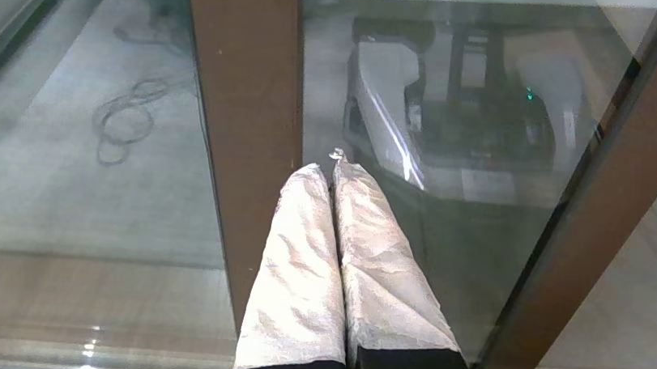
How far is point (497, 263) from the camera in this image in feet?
2.301

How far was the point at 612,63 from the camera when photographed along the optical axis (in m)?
0.492

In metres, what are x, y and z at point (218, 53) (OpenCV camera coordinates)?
(-0.081, -0.096, 0.386)

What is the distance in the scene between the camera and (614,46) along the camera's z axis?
47.9cm

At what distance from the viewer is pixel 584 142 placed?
554 mm

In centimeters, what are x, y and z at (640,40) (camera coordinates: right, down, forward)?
(26.2, -12.2, 47.5)

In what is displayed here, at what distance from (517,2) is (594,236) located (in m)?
0.337

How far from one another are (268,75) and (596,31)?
11.11 inches

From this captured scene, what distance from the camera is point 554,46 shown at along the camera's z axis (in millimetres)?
477

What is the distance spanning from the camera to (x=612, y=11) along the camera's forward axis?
45.7 centimetres

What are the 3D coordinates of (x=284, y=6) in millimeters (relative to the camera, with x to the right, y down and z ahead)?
(-31, -122, 365)

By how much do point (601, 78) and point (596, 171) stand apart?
115 mm

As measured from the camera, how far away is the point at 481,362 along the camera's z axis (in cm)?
88.6

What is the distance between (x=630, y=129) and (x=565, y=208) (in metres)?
0.122

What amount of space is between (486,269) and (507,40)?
34.2 cm

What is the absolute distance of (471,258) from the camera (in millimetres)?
699

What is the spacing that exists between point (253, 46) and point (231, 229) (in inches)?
8.13

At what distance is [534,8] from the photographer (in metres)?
0.451
